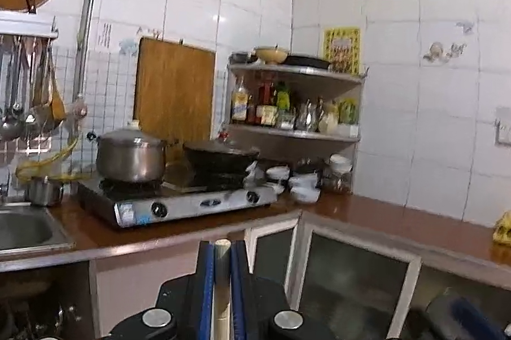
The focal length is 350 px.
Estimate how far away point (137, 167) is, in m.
1.125
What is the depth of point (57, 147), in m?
1.277
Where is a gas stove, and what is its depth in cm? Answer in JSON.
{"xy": [185, 195], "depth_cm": 116.0}
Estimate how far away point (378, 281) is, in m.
1.210
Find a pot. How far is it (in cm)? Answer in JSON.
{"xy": [129, 154], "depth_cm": 110.9}
